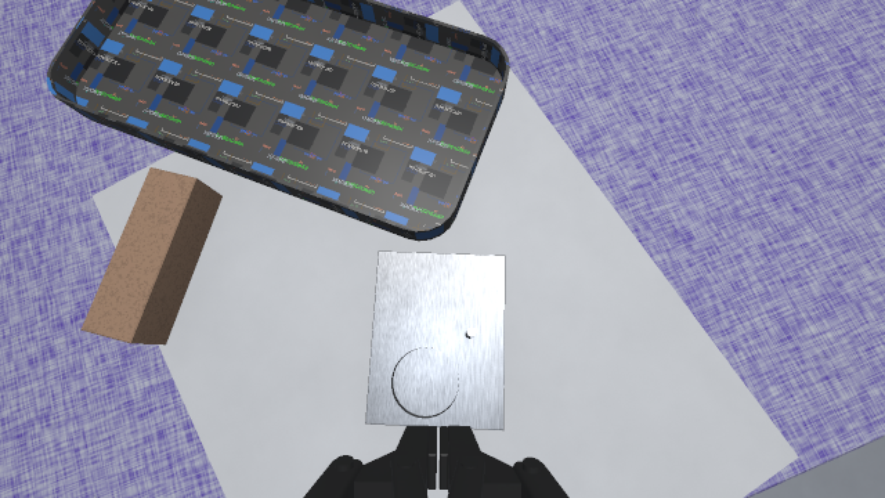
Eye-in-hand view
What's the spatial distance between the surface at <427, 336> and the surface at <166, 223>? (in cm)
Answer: Approx. 19.3 centimeters
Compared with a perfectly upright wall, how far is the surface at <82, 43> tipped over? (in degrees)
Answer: Approx. 0 deg
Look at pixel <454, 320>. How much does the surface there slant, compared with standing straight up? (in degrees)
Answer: Approx. 90 deg
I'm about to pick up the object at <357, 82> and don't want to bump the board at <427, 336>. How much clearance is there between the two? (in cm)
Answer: Approx. 1.1 centimeters
